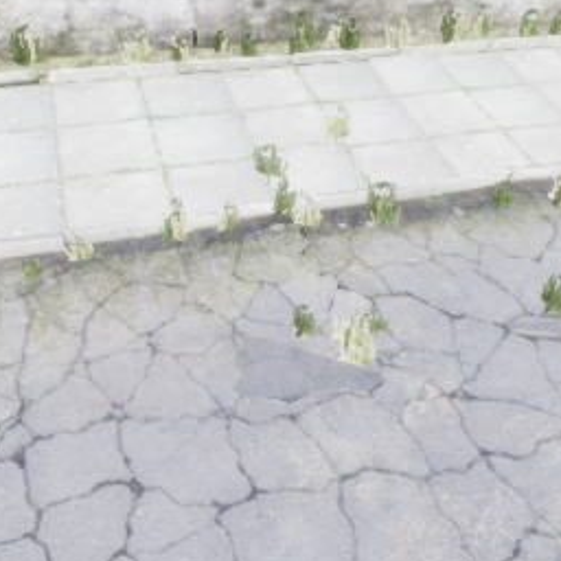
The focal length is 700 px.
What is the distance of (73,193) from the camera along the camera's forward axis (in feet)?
22.7

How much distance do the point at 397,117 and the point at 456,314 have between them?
130 inches

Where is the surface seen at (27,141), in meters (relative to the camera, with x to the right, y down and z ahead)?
(-2.62, -1.47, 7.56)

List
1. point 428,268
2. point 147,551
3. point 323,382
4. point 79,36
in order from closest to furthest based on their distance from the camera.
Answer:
point 147,551 < point 323,382 < point 428,268 < point 79,36

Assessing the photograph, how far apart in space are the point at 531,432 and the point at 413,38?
6794 millimetres

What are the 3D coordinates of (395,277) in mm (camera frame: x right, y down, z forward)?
(1049, -39, 6193)

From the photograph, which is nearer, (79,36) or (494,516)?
(494,516)

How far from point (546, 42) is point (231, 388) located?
7670mm

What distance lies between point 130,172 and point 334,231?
2.20 meters

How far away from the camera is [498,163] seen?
7.63 meters

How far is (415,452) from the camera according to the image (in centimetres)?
487

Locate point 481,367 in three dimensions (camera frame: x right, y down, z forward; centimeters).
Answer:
(160, 68, 546)

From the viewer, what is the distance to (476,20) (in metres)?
10.2

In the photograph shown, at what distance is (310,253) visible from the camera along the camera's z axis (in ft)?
21.0

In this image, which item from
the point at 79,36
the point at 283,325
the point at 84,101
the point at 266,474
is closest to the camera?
the point at 266,474

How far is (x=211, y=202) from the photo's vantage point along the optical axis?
6898mm

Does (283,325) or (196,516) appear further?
(283,325)

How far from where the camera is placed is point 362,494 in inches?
182

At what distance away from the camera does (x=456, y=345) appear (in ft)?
18.4

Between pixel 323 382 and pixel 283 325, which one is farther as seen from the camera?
pixel 283 325

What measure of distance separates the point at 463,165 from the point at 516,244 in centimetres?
137

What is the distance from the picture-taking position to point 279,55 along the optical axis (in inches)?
355

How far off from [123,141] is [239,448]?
160 inches
